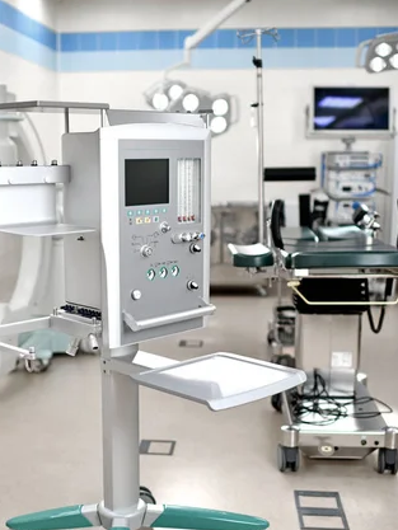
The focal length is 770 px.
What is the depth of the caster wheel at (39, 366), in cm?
466.4
